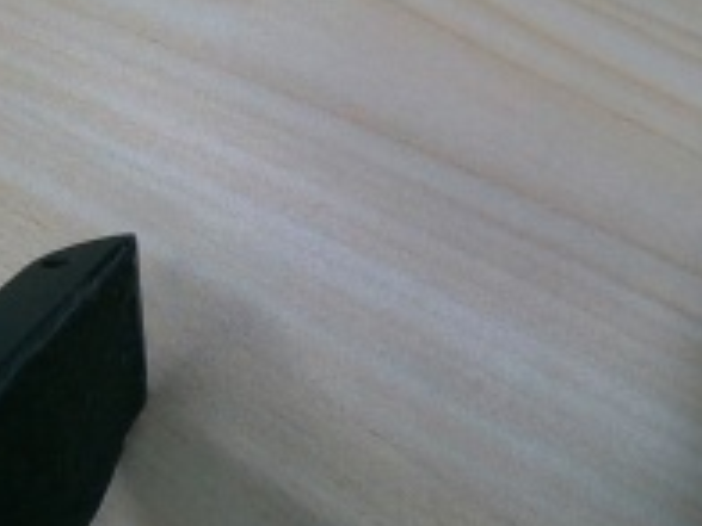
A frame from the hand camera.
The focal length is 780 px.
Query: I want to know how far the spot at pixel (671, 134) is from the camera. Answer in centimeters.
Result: ~12.2 cm.
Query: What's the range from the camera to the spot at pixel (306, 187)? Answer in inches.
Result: ~4.7 in.
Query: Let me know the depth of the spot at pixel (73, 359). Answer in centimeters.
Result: ~6.9 cm.
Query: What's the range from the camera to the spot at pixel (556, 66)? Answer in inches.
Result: ~5.0 in.
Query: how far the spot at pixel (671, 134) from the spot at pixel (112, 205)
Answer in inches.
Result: ~3.5 in.
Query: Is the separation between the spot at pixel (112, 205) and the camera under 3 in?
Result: No.
